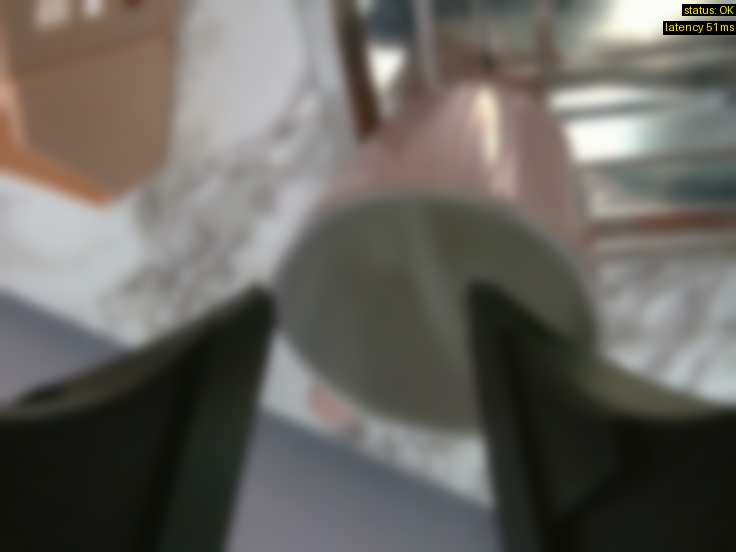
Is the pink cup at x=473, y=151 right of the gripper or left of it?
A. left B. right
B. right
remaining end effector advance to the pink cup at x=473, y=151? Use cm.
1.9 centimetres
